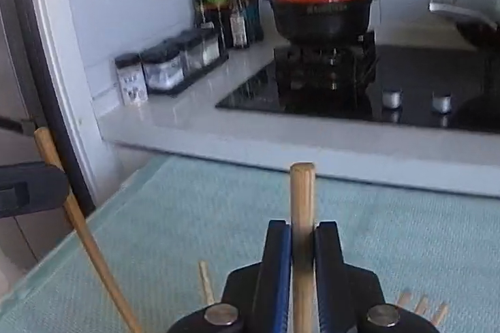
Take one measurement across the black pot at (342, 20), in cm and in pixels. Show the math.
Physical size ≈ 19.5 cm
Edges: (274, 20), (369, 17)
Size in pixels = √((369 - 274)² + (20 - 17)²) = 95 px
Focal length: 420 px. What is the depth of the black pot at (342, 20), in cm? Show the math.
Depth = focal length × physical size / size in pixels = 420 × 19.5 / 95 = 86.2 cm
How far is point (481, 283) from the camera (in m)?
0.431
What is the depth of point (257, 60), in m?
1.028
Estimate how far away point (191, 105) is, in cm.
81.7
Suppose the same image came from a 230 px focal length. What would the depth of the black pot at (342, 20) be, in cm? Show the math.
Depth = focal length × physical size / size in pixels = 230 × 19.5 / 95 = 47.2 cm
